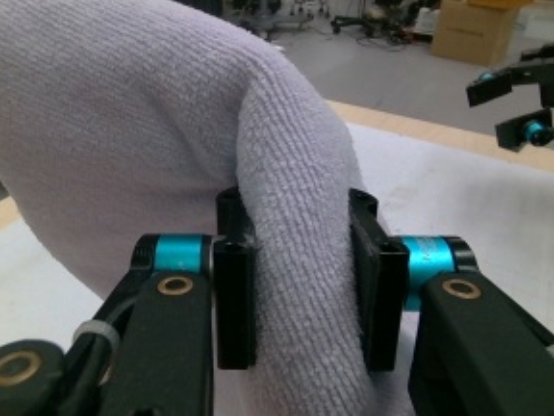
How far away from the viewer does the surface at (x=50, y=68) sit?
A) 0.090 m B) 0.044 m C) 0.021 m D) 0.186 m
A)
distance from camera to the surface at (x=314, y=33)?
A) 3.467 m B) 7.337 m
A)
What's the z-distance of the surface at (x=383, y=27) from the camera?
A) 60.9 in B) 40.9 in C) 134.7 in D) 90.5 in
C)
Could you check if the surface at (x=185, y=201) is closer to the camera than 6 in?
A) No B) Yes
B)
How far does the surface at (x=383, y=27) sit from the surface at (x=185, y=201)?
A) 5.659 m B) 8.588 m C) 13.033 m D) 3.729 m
D)
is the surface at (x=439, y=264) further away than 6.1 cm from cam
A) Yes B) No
A)
